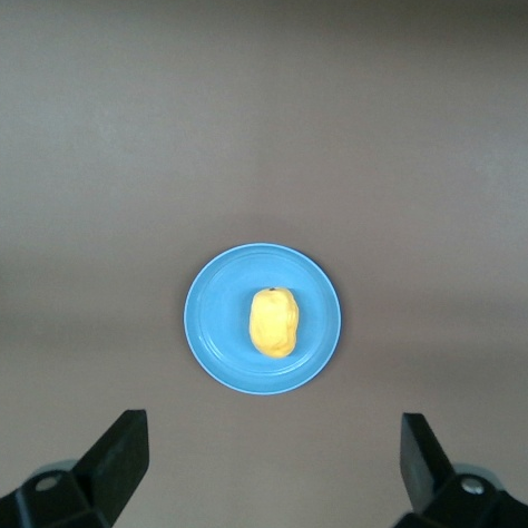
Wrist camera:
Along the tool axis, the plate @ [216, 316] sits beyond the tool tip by 40 centimetres.
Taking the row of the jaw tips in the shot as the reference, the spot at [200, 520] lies below it.
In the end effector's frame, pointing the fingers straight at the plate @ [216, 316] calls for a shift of 10 centimetres left and 5 centimetres down.
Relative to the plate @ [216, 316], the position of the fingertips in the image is lower.
